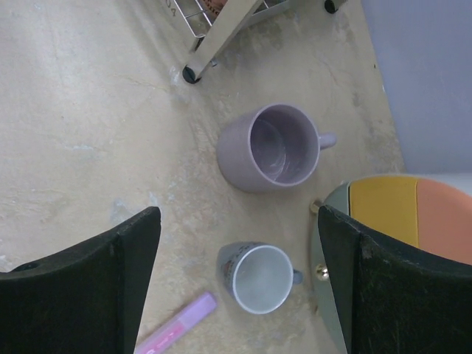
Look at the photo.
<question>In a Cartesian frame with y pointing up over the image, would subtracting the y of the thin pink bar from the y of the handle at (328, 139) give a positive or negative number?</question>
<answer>positive</answer>
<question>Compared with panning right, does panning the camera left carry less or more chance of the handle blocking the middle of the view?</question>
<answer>less</answer>
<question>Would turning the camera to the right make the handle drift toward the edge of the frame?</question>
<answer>no</answer>
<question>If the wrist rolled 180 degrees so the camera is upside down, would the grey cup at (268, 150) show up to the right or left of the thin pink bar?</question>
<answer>left</answer>
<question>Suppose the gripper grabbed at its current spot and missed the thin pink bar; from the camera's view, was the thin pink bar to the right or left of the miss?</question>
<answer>left</answer>
